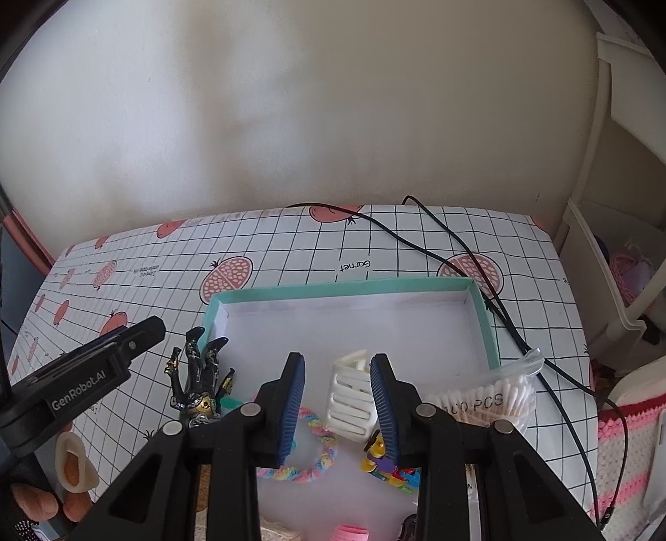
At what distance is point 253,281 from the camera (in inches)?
10.51

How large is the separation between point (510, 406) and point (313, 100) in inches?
14.26

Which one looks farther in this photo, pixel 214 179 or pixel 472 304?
pixel 214 179

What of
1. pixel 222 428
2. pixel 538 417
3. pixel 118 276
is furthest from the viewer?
pixel 118 276

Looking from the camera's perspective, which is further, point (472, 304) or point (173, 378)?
point (472, 304)

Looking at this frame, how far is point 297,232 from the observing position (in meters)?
0.30

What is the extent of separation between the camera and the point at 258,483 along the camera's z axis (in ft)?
0.45

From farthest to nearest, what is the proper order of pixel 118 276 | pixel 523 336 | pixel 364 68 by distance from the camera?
pixel 118 276 → pixel 364 68 → pixel 523 336

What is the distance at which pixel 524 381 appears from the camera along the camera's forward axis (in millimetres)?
106

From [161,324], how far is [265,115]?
0.974 ft

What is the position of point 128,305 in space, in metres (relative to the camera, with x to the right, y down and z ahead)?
(-0.287, 0.042, 0.286)

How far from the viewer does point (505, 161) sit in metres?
0.28

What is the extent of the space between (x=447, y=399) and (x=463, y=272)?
0.13 metres

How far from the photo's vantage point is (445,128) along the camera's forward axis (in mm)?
279

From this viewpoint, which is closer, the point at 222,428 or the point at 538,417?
the point at 222,428

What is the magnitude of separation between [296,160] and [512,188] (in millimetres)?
316

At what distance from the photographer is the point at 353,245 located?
27.6 cm

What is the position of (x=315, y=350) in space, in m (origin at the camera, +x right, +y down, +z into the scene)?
(-0.014, 0.063, 0.201)

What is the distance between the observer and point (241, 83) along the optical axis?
0.27 meters

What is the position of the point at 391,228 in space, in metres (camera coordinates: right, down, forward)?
(0.063, -0.047, 0.282)

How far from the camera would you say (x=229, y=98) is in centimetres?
29.0

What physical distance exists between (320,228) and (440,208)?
0.475 ft

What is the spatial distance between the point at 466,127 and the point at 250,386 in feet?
1.22
